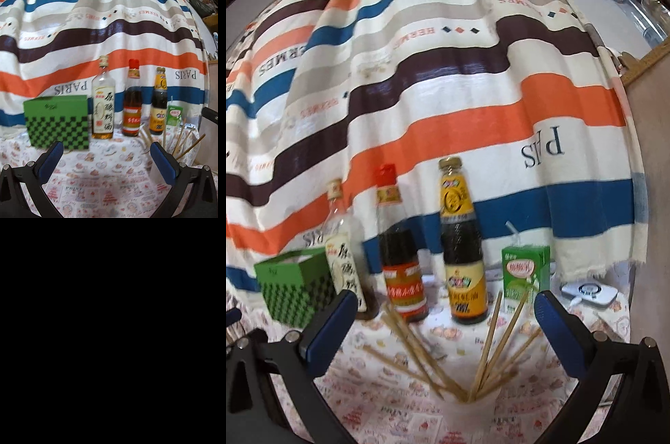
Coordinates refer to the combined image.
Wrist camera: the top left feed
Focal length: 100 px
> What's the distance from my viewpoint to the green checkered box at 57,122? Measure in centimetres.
Around 22.1 centimetres
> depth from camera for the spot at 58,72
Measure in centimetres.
Around 27.7 centimetres
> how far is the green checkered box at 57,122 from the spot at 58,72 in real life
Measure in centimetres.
Around 16.0 centimetres
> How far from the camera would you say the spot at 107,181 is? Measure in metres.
Around 0.285 metres
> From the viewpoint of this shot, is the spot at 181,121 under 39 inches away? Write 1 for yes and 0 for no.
1
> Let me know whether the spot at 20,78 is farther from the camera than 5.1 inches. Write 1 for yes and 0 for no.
1
